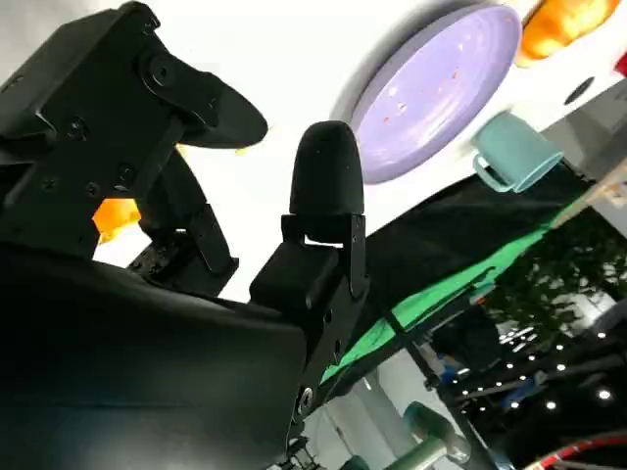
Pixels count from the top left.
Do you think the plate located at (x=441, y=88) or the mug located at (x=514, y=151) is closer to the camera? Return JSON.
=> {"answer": "plate"}
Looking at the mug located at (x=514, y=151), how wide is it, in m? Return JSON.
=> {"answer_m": 0.115}
